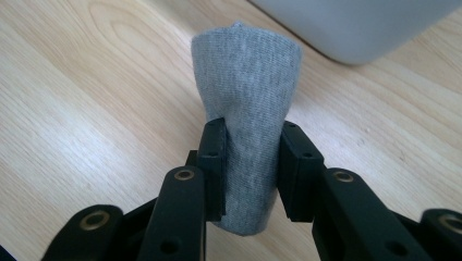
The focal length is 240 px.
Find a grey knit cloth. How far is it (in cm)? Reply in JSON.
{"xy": [245, 58], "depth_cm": 8.0}
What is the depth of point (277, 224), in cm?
14.1
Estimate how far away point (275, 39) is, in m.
0.079
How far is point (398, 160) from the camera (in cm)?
15.2
